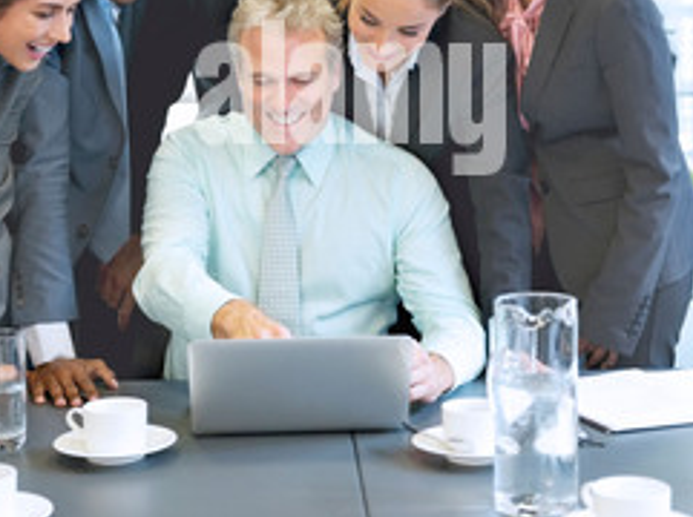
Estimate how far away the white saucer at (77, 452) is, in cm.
181.7
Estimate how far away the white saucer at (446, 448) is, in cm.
180.4
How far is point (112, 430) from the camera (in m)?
1.77
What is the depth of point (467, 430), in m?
1.77
